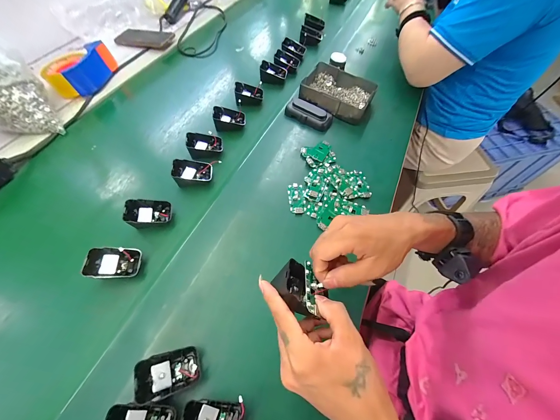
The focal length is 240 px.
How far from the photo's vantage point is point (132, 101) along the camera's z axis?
2.197 ft

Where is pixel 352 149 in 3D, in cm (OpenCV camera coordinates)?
(15.6, -13.0, 51.5)

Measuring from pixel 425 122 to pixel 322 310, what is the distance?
0.69m

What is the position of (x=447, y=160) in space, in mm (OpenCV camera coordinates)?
(523, -154, 748)

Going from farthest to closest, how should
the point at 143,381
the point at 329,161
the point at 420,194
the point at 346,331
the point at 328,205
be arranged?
the point at 420,194 > the point at 329,161 > the point at 328,205 > the point at 143,381 > the point at 346,331

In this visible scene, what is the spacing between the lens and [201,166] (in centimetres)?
45.6

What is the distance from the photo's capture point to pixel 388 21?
28.08 inches

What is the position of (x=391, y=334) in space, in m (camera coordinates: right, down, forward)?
(0.194, 0.215, 0.416)

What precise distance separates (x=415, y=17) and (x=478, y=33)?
16.0cm

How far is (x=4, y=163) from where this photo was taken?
445mm

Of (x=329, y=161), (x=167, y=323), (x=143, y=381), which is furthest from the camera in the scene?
(x=329, y=161)

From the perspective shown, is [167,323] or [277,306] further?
[167,323]

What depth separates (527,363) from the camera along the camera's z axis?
0.669 feet

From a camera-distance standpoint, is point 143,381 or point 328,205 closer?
point 143,381

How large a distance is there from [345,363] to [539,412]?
148 millimetres

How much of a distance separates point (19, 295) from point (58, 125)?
1.236 feet

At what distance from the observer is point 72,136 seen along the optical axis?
0.57 meters

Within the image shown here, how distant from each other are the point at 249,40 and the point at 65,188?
70.6 cm

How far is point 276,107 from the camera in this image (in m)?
0.62

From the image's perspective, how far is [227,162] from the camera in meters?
0.50

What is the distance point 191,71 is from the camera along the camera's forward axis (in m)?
0.69

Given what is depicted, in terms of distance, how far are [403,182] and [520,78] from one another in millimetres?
384

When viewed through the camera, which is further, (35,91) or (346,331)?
(35,91)
